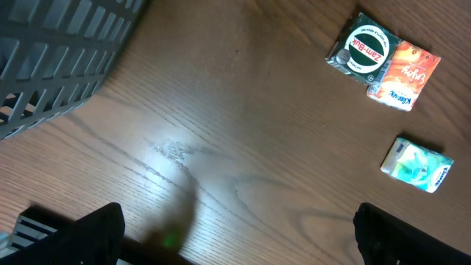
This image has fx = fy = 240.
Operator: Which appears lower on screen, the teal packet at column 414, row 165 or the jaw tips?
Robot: In the photo, the jaw tips appear lower than the teal packet at column 414, row 165.
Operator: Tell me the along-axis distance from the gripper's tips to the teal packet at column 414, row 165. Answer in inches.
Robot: Still 7.7 in.
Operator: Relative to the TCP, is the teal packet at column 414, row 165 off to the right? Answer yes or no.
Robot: yes
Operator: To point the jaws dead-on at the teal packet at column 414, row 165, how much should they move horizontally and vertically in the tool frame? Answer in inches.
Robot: The gripper should go 9.4 in to the right and 4.2 in down.
